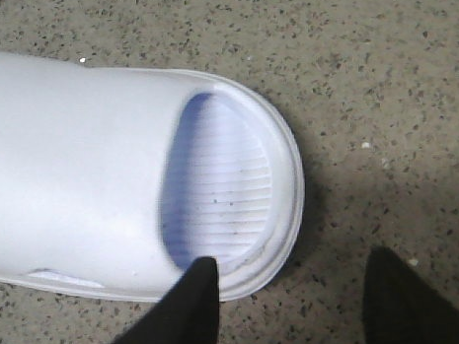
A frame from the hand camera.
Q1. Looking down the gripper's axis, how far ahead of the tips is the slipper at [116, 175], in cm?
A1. 6.2 cm

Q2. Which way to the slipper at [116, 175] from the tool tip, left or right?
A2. Left

